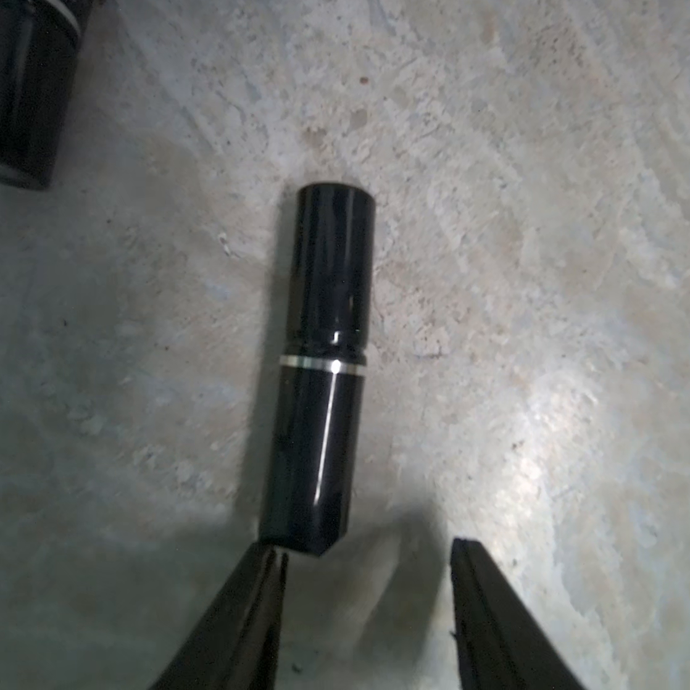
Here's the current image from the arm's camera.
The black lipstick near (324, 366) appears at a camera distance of 4 in.
